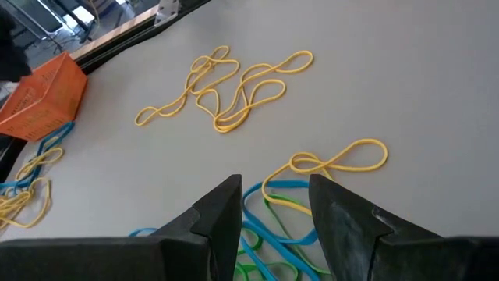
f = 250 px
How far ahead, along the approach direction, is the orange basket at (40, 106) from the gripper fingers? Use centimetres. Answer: 27.5 centimetres forward.
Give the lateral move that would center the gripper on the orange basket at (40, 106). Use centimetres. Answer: That's 33.0 centimetres left.
